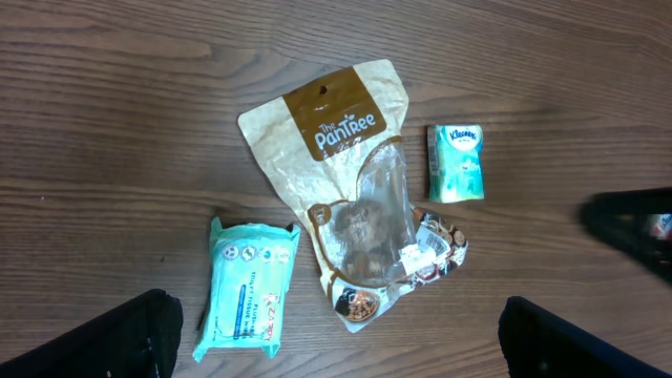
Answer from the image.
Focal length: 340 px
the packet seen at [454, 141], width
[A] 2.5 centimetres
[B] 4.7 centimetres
[B] 4.7 centimetres
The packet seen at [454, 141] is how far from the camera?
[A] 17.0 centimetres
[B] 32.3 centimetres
[B] 32.3 centimetres
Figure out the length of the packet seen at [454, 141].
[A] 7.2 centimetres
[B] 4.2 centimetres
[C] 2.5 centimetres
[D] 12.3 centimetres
[A] 7.2 centimetres
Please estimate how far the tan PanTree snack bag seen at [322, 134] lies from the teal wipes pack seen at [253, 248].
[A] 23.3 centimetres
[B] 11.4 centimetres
[B] 11.4 centimetres
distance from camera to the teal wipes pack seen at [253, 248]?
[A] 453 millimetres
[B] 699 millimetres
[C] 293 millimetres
[C] 293 millimetres
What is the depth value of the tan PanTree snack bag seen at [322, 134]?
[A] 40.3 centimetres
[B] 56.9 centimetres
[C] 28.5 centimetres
[C] 28.5 centimetres
